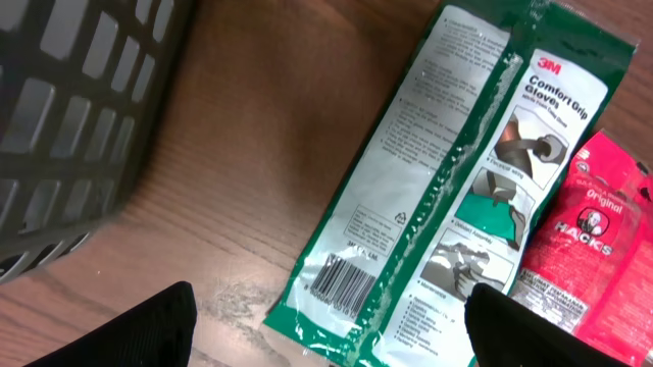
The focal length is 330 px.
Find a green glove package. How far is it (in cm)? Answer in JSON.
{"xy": [515, 71], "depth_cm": 22.2}
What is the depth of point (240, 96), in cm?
23.3
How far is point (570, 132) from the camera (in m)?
0.23
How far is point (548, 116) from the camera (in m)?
0.22
